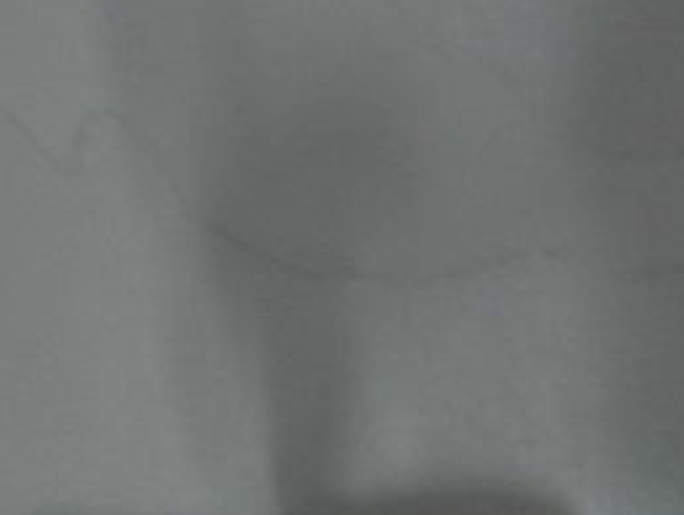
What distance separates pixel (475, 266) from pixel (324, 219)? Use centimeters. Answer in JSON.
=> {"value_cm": 2.1}
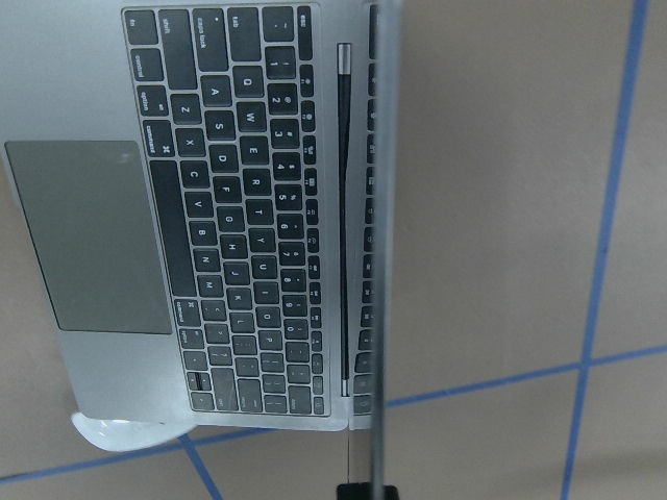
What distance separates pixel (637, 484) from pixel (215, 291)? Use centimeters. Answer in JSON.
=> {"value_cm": 58.3}
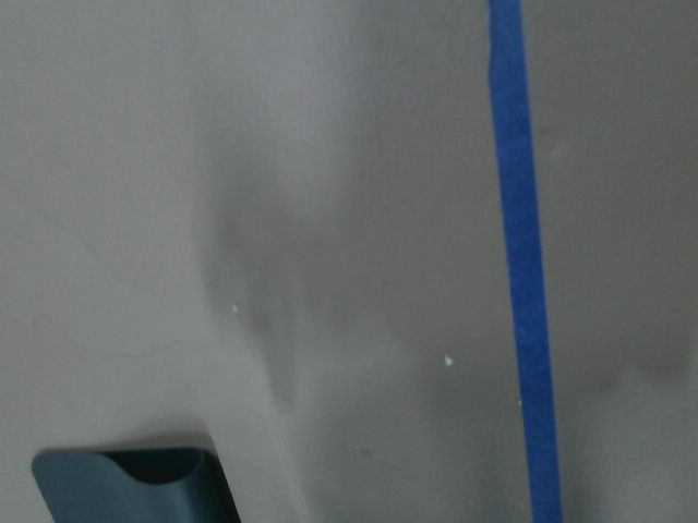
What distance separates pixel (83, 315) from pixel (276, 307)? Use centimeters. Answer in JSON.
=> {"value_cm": 8.3}
